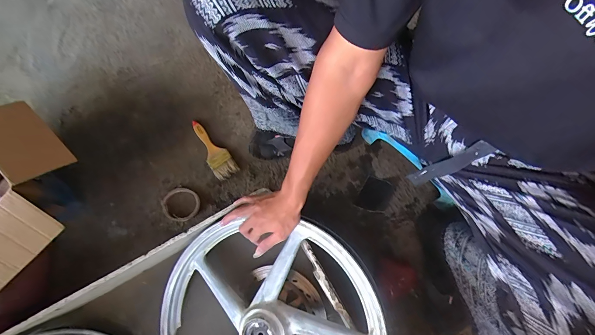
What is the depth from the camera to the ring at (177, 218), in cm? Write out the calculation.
Edges: (161, 204), (200, 204)
Physical span parallel to the image plane ≈ 9.6 cm
Span in pixels = 200 − 161 = 39 px
Focal length ≈ 290 px
Depth = focal length × physical span / span in pixels = 290 × 9.6 / 39 = 71.4 cm
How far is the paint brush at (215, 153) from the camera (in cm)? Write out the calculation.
Edges: (192, 120), (230, 176)
Physical span parallel to the image plane ≈ 17.4 cm
Span in pixels = √((230 − 192)² + (176 − 120)²) = 68 px
Depth = focal length × physical span / span in pixels = 290 × 17.4 / 68 = 74.2 cm
